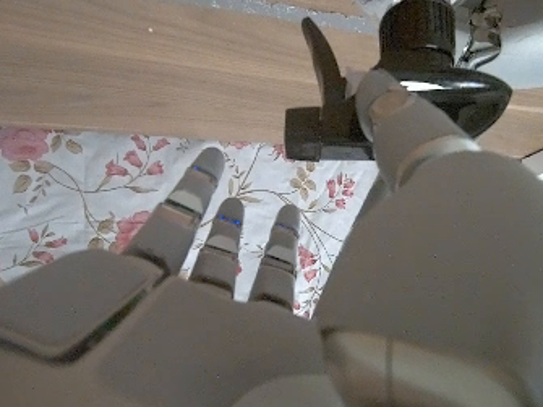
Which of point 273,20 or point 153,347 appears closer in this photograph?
point 153,347

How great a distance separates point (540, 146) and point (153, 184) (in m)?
0.723

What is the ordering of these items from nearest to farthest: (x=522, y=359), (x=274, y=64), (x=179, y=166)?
1. (x=522, y=359)
2. (x=274, y=64)
3. (x=179, y=166)

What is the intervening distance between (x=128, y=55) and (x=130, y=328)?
1.241 ft

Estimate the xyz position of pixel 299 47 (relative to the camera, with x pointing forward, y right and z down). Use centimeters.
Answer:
(38.2, 3.1, -15.0)

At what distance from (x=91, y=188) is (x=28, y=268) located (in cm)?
11.9

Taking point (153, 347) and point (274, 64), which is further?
point (274, 64)

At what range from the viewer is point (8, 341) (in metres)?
0.054

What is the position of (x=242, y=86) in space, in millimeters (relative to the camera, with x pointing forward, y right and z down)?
(441, -33, -128)

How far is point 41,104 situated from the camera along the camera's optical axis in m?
0.459

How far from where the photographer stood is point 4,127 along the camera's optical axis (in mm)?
517

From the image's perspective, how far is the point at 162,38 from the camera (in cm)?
36.3

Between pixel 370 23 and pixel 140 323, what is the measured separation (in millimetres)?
362

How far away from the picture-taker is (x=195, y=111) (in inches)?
19.26

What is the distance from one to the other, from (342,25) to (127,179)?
35.5 centimetres

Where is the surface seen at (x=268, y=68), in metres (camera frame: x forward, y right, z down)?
(0.413, -0.002, -0.139)

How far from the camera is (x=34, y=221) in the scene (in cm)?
50.2

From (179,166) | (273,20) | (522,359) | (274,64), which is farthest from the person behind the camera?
(179,166)

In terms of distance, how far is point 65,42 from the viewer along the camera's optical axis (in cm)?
36.5

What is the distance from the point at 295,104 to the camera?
0.485 meters

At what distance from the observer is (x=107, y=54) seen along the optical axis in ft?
1.253

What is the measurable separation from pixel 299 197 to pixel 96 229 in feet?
0.981
